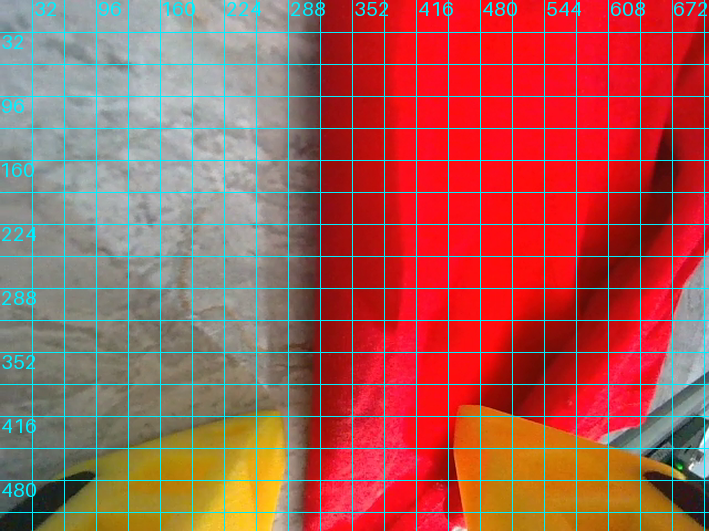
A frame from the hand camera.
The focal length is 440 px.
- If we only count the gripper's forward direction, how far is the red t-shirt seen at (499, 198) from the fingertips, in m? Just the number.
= 0.032
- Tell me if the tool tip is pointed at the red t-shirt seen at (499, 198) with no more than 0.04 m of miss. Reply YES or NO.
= NO
